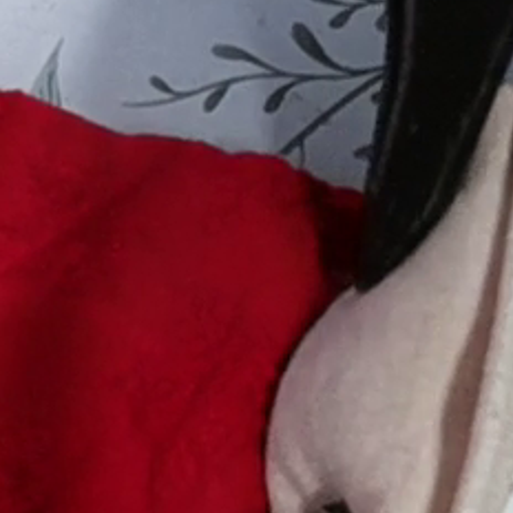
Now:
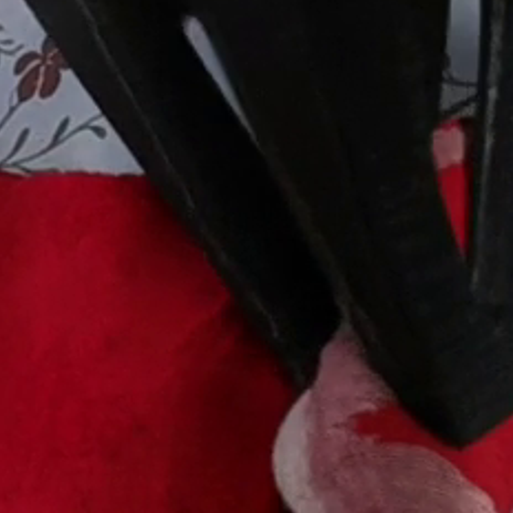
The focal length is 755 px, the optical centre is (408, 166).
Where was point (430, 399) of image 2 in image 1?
moved
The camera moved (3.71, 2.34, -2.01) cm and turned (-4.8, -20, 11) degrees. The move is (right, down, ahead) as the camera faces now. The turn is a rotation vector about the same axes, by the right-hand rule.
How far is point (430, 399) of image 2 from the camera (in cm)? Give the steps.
In image 1: it moved, so can't triangulate
Depth by eye: about 7.6 cm
